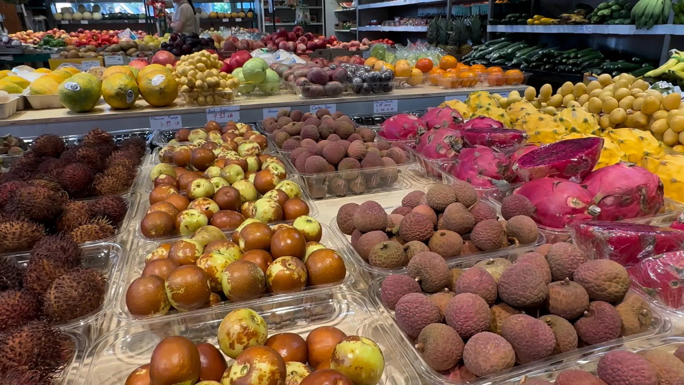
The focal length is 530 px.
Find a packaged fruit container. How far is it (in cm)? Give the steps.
Position in the image: (499, 341)
Opposite edges: (392, 329), (667, 333)
Apparent size = √((667 - 392)² + (333 - 329)²) = 275 px
Physical size ≈ 18.3 cm
Distance = focal length · physical size / apparent size = 530 · 18.3 / 275 = 35.3 cm
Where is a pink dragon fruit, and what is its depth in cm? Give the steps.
Position in the image: (560, 159)
Opposite edges: (513, 170), (600, 151)
Apparent size = √((600 - 513)² + (170 - 151)²) = 89 px
Physical size ≈ 9.2 cm
Distance = focal length · physical size / apparent size = 530 · 9.2 / 89 = 54.8 cm
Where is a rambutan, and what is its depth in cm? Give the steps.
Position in the image: (74, 294)
Opposite edges: (44, 311), (104, 277)
Apparent size = √((104 - 44)² + (311 - 277)²) = 69 px
Physical size ≈ 5.1 cm
Distance = focal length · physical size / apparent size = 530 · 5.1 / 69 = 39.2 cm
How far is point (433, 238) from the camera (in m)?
0.45
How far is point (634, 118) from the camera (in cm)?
74.1
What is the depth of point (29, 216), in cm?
48.6
